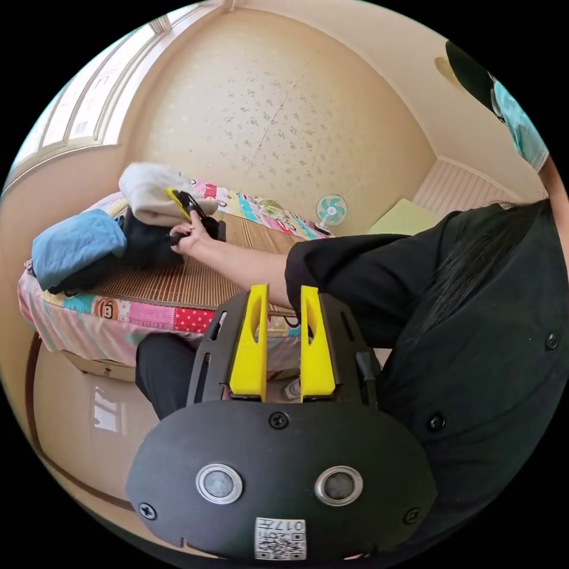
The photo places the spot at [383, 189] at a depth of 199 centimetres.
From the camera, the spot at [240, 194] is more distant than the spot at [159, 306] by 120 centimetres.
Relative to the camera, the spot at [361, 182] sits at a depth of 185 centimetres.
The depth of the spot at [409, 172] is 183 centimetres.
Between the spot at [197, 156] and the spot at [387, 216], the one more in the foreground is the spot at [197, 156].
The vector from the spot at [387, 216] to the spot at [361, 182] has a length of 76 centimetres.
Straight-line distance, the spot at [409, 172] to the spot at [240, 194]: 260 centimetres.
